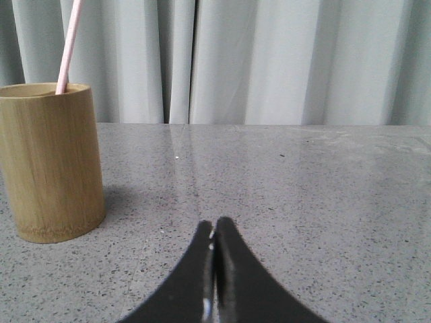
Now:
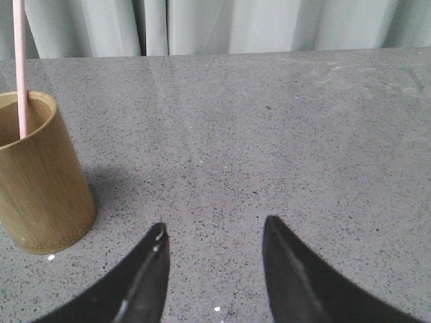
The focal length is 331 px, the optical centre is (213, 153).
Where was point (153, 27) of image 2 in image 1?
[177, 98]
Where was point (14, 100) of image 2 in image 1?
[52, 89]
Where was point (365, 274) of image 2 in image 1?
[398, 275]
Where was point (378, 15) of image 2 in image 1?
[380, 95]
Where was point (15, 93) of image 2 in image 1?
[55, 83]
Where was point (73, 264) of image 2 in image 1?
[73, 252]
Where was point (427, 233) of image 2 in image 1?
out of view
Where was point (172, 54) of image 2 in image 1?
[191, 122]
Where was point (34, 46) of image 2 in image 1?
hidden
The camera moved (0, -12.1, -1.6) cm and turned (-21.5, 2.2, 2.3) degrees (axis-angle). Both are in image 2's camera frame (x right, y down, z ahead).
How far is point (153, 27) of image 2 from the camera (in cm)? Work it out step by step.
Same point in image 1: (177, 98)
Lens distortion: small
Without the rotation = (177, 98) rotated by (21.5, -2.2, -2.3) degrees = (152, -44)
Disparity in y = -44 - 27 = -71 px
Pixels from centre = -44 - 153 = -197 px
Depth = (focal length * move down - pixels from centre * move ahead) / disparity = (331 * (-12.1) - (-197) * (-1.6)) / (-71) = (-4005.1 - 315.2) / (-71) = -4320.3 / (-71) = 60.8 cm
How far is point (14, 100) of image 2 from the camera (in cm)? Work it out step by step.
Same point in image 1: (52, 89)
Lens distortion: small
Without the rotation = (52, 89) rotated by (21.5, -2.2, -2.3) degrees = (3, -52)
Disparity in y = -52 - 100 = -152 px
Pixels from centre = -52 - 153 = -205 px
Depth = (focal length * move down - pixels from centre * move ahead) / disparity = (331 * (-12.1) - (-205) * (-1.6)) / (-152) = (-4005.1 - 328) / (-152) = -4333.1 / (-152) = 28.5 cm
